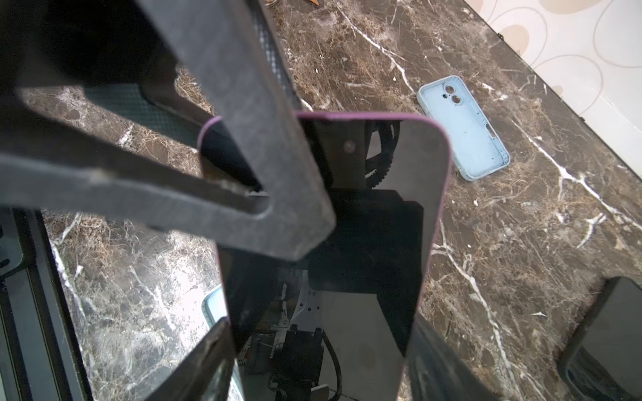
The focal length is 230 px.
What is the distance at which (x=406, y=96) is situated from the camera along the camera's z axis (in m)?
0.340

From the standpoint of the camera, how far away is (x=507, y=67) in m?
0.370

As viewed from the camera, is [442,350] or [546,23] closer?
[442,350]

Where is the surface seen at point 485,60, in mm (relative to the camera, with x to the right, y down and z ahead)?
(272, -215, 371)

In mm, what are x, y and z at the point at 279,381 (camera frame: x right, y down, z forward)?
(-19, 77, 101)

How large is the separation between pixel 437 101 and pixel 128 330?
1.540 ft

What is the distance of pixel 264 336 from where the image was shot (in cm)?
9.1

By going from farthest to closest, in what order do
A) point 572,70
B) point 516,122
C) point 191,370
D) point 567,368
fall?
point 572,70 > point 516,122 > point 567,368 > point 191,370

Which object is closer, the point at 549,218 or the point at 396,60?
the point at 549,218

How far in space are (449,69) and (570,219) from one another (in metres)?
0.263

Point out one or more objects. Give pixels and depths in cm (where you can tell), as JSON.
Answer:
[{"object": "purple-edged phone", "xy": [400, 208]}, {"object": "pale blue phone case", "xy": [464, 128], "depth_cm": 32.7}]

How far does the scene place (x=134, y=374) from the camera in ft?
0.724

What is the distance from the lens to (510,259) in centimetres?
27.8

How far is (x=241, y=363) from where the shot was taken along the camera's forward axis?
3.83 inches

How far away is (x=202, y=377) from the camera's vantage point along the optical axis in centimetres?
6.9

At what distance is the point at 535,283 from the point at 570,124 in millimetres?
251

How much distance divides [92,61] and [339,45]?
361 mm

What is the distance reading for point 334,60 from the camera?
13.78 inches
